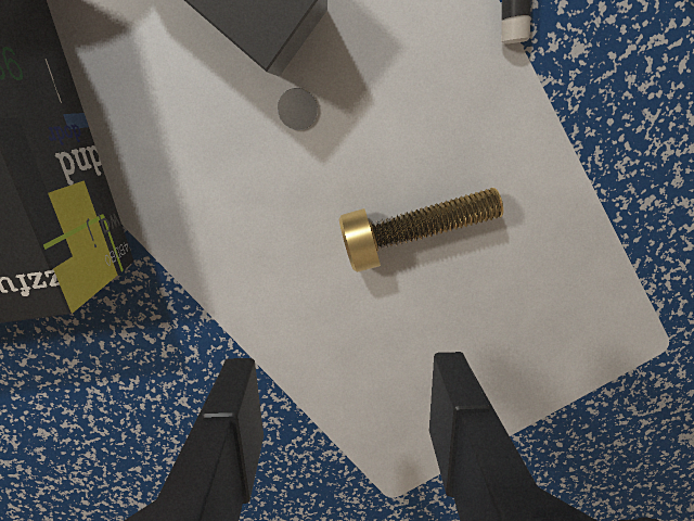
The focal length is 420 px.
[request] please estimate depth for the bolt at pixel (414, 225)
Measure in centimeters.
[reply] 20.9 cm from the camera.
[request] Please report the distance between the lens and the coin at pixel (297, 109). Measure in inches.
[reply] Looks like 8.0 in.
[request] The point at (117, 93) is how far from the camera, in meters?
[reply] Approximately 0.200 m.
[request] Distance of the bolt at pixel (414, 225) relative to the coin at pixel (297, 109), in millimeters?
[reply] Approximately 80 mm.
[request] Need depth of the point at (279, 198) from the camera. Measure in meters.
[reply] Somewhere near 0.221 m.
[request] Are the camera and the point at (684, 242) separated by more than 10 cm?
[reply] yes
